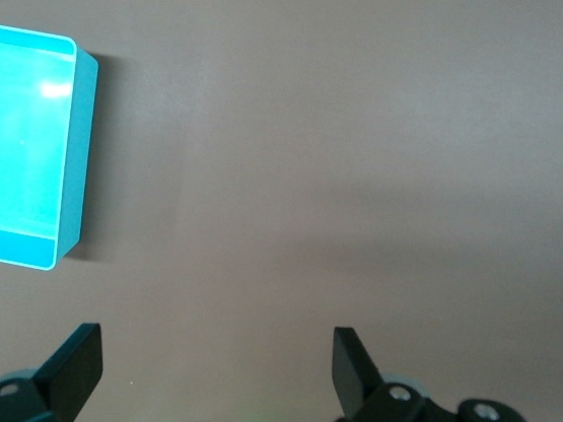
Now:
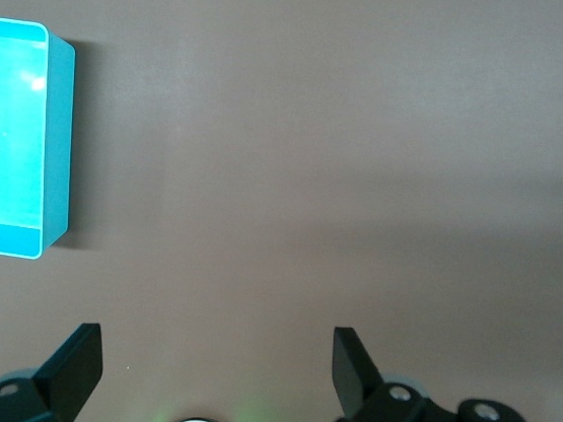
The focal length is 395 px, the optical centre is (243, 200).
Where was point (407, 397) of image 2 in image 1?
on the gripper
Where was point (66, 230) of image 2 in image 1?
[78, 242]
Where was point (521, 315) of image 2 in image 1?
[527, 344]
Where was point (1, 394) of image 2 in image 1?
on the gripper
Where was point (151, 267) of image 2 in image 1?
[161, 282]
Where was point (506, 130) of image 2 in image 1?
[517, 161]
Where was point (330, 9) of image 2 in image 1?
[351, 37]
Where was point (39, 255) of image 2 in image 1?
[52, 266]
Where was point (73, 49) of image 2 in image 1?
[97, 63]
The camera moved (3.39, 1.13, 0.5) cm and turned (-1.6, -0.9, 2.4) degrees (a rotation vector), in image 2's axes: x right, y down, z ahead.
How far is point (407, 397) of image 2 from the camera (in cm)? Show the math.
Match in image 1: it moves with the camera, so can't triangulate
Depth ≈ 10.3 cm
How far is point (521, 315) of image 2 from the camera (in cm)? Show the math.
Match in image 1: (527, 344)
Lens distortion: small
Corrected for the turn = (527, 344) rotated by (1.6, 0.9, -2.4) degrees = (539, 321)
Shift in x = 539 - 521 = 18 px
Pixels from centre = 539 - 243 = 296 px
Depth = (focal length * move right - pixels from centre * move ahead) / shift = (395 * 3.39 - 296 * 0.5) / 18 = (1339.05 - 148) / 18 = 1191.05 / 18 = 66.2 cm
